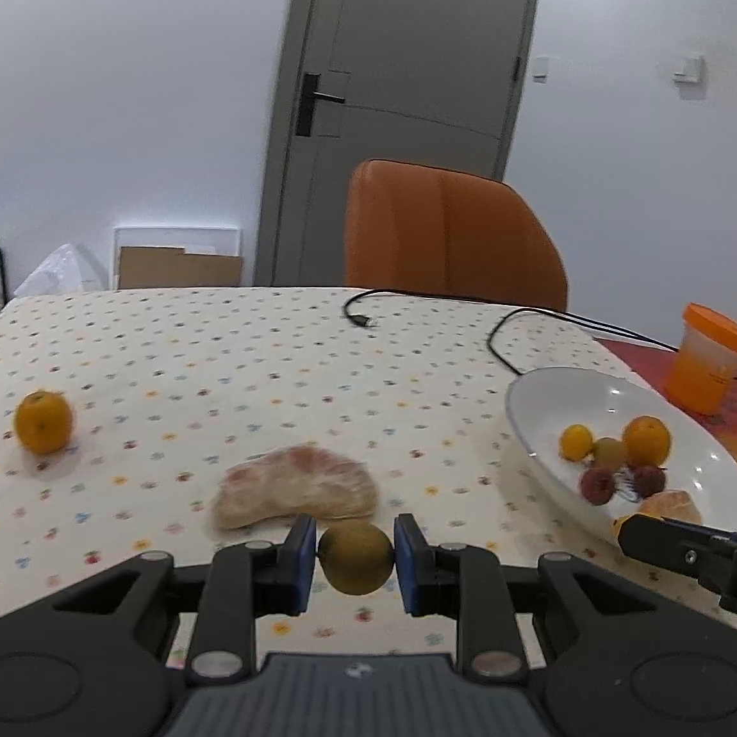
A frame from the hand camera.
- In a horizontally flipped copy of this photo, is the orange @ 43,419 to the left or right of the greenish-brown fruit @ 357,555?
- right
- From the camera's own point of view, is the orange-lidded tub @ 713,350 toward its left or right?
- right
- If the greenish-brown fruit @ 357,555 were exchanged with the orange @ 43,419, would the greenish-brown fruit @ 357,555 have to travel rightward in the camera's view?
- no
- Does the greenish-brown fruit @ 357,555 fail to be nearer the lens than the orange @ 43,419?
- no
